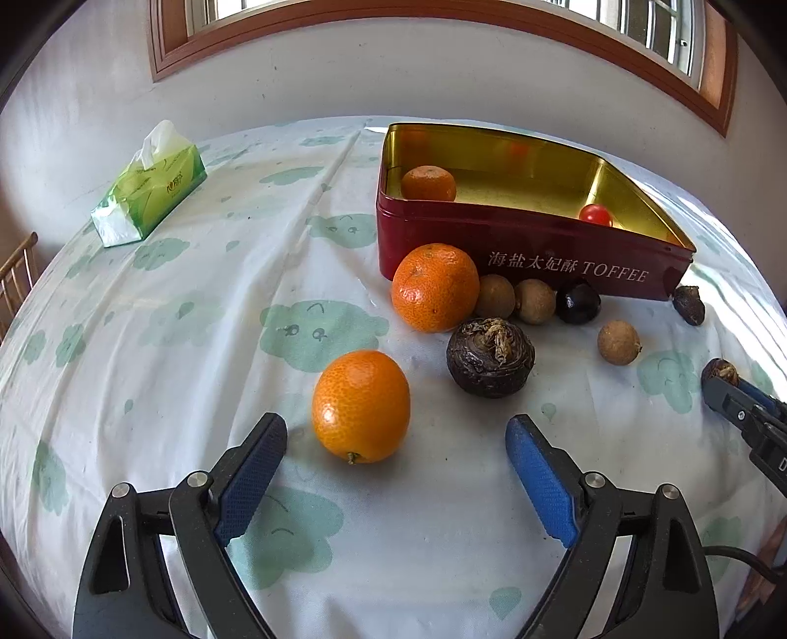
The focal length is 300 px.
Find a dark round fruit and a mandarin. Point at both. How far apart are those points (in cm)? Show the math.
Dark round fruit: at (490, 358), depth ≈ 11.3 cm
Mandarin: at (362, 393), depth ≈ 9.2 cm
Gap across the image ≈ 4.8 cm
Depth gap = 11.3 - 9.2 = 2.1 cm
Straight-line distance = √(gap across the image² + depth gap²) = √(4.8² + 2.1²) = 5.2 cm
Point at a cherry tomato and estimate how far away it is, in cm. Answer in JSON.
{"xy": [594, 214], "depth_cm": 19.0}
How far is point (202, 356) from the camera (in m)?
0.137
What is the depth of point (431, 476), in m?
0.105
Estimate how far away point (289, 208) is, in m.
0.224
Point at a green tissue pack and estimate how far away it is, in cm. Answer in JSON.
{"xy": [165, 169], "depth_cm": 22.6}
